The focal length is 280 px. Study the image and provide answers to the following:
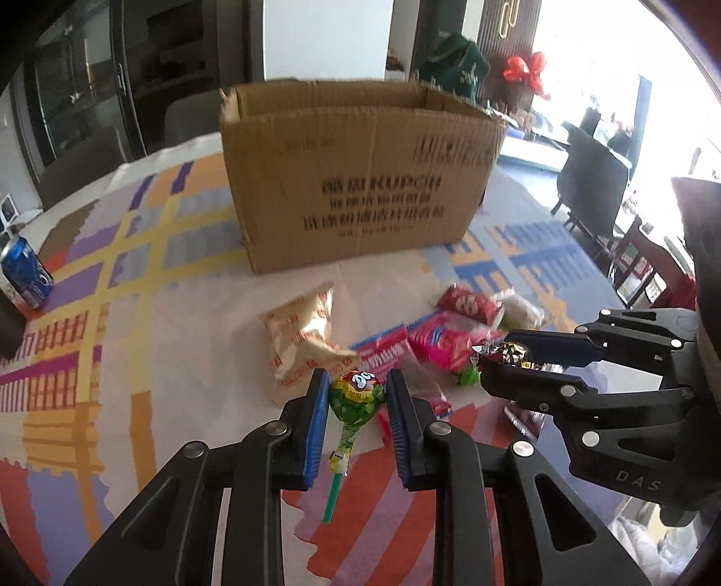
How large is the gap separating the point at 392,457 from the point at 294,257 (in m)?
0.181

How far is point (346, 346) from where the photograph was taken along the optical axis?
21.4 cm

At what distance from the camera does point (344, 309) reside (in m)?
0.234

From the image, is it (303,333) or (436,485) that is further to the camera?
(303,333)

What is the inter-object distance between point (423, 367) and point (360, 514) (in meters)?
0.118

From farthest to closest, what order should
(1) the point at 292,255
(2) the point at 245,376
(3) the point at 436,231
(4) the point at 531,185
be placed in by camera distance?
1. (4) the point at 531,185
2. (3) the point at 436,231
3. (1) the point at 292,255
4. (2) the point at 245,376

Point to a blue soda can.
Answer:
[25, 274]

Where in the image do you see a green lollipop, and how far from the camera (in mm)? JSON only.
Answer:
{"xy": [355, 396], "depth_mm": 110}

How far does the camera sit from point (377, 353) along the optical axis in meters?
0.193

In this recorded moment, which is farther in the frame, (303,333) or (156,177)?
(156,177)

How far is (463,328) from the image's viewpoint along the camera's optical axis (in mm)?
195

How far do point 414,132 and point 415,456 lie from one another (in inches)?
7.63

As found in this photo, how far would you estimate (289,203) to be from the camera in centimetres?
19.2

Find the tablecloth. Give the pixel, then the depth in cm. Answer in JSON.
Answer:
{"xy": [135, 360], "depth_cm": 18.5}

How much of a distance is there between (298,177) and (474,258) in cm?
20.7

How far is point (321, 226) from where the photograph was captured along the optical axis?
22.0 cm

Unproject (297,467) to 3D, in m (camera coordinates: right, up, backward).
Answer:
(-0.017, -0.045, -0.068)

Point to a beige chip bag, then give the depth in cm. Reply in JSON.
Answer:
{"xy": [303, 342], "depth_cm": 17.1}

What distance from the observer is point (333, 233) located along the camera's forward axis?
231mm

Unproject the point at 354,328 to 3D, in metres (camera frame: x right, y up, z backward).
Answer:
(-0.002, -0.018, -0.224)

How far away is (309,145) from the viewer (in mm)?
157
